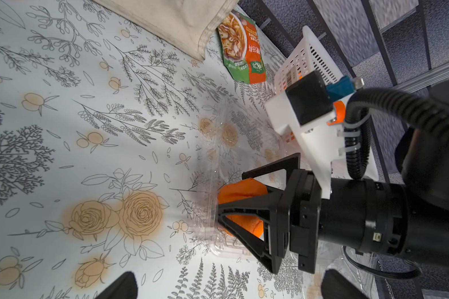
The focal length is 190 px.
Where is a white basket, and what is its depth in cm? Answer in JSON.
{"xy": [308, 58], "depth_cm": 34.0}
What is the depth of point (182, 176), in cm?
22.7
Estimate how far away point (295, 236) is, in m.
0.149
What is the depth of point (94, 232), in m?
0.158
